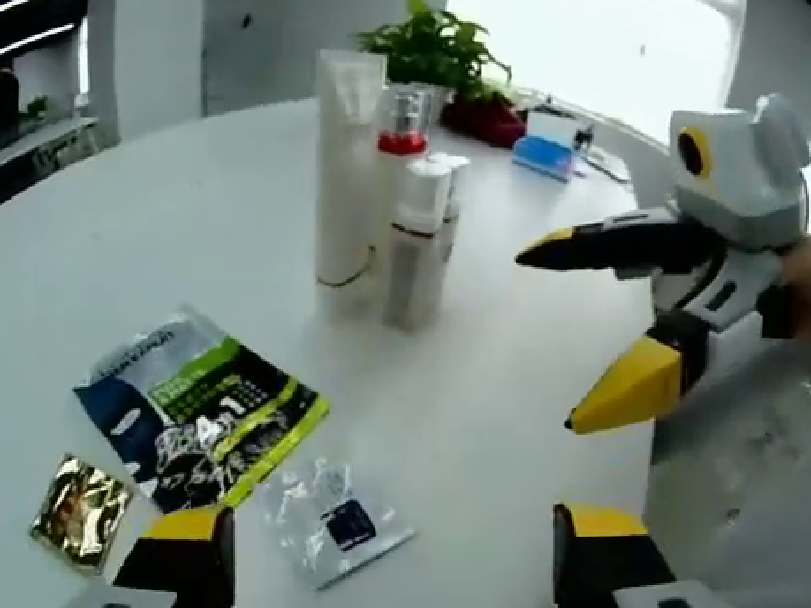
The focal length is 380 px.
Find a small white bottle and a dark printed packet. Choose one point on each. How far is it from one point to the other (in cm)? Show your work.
Small white bottle: at (414, 267), depth ≈ 23.8 cm
Dark printed packet: at (198, 418), depth ≈ 20.1 cm
Offset across the image ≈ 16.0 cm
Depth offset = 23.8 - 20.1 = 3.7 cm
Total distance = √(offset across the image² + depth offset²) = √(16.0² + 3.7²) = 16.4 cm
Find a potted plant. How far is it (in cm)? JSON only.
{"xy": [435, 48], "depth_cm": 68.9}
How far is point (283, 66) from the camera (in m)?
2.15
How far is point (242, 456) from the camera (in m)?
0.19
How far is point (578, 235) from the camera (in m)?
0.21
